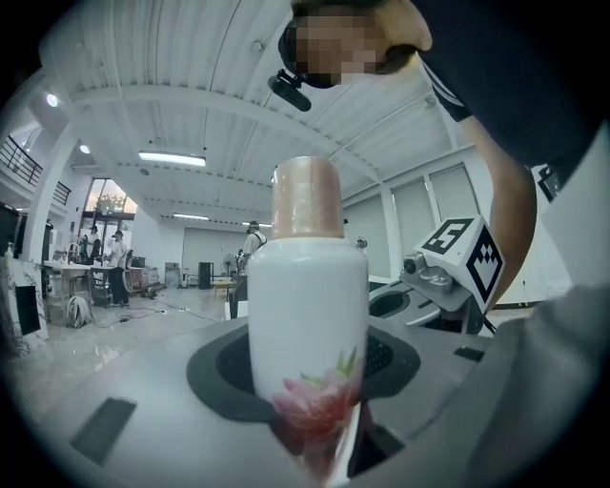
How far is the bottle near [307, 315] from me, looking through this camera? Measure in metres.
Approximately 0.040m.

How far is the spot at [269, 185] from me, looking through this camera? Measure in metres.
Approximately 3.607m.

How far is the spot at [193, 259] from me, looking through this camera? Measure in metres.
Approximately 4.723m.

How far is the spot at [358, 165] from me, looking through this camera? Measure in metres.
Approximately 2.657m.

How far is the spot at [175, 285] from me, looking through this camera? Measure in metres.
Approximately 4.624m.

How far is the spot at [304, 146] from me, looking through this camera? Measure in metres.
Approximately 2.340m.

